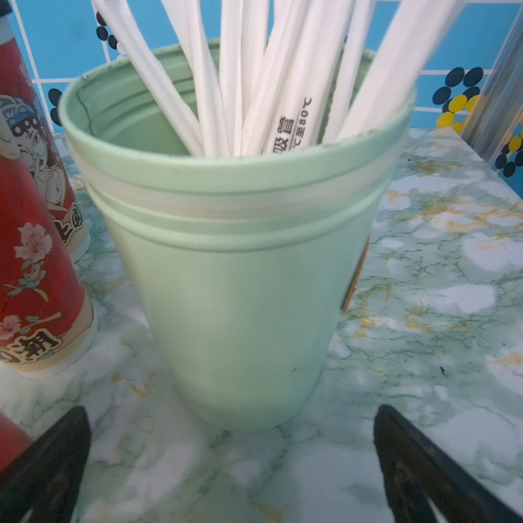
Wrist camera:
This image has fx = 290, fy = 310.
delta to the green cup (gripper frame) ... 0.4 centimetres to the right, 6.0 centimetres up, 0.2 centimetres forward
